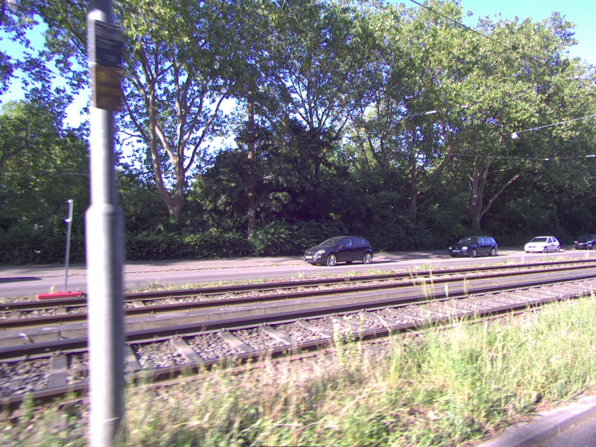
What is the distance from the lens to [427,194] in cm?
3445

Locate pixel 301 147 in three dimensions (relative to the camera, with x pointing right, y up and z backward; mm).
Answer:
(240, 5232, -26302)

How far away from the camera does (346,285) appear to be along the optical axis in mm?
8582

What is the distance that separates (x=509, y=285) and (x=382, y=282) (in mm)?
3277

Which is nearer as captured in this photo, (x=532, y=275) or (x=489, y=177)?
(x=532, y=275)

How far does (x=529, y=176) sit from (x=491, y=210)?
214 inches

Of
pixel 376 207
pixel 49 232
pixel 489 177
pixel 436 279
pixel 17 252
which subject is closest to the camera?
pixel 436 279

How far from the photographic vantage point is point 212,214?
73.6 feet

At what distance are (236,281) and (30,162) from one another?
2394 centimetres

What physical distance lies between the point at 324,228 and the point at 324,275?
1425 cm

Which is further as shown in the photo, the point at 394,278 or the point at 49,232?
the point at 49,232

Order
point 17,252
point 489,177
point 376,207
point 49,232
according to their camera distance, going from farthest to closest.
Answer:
point 489,177, point 376,207, point 49,232, point 17,252

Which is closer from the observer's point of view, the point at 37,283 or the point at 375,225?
the point at 37,283

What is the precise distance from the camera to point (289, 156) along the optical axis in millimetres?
25217

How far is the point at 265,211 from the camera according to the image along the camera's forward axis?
965 inches

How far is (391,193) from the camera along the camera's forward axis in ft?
92.4

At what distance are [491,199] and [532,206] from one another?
13.7ft

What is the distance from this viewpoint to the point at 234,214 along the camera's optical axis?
22.9 meters

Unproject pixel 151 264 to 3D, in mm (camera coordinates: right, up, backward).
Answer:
(-6838, -1823, -16842)

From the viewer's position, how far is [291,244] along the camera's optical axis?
2396cm

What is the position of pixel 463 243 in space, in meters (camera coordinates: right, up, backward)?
(11.61, -1.33, -26.08)

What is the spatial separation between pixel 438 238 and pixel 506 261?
16909 millimetres

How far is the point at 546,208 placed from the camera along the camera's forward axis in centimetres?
4573
